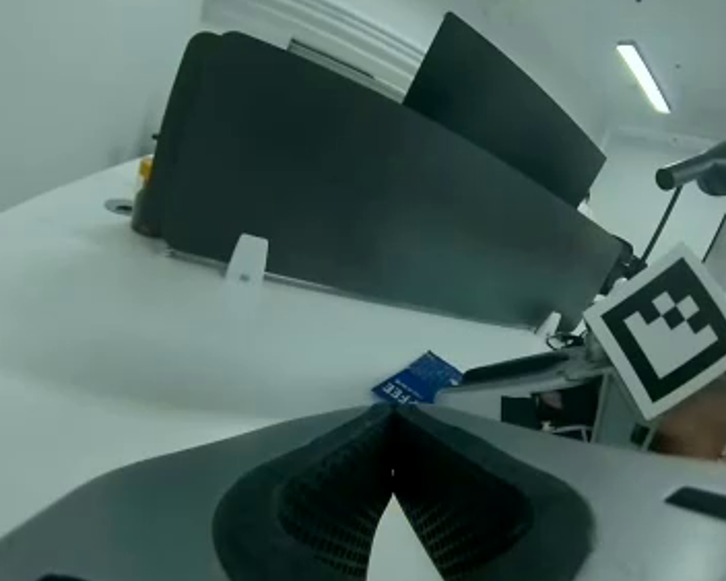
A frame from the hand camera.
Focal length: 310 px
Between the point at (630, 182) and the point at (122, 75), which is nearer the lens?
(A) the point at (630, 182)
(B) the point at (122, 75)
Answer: B
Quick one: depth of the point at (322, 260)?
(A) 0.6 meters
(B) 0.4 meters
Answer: B
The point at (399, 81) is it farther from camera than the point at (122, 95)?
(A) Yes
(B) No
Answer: A
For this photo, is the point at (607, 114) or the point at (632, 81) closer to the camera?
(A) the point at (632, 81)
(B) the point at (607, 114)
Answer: A
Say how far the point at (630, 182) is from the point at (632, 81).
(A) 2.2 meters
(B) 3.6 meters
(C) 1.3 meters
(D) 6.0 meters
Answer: C
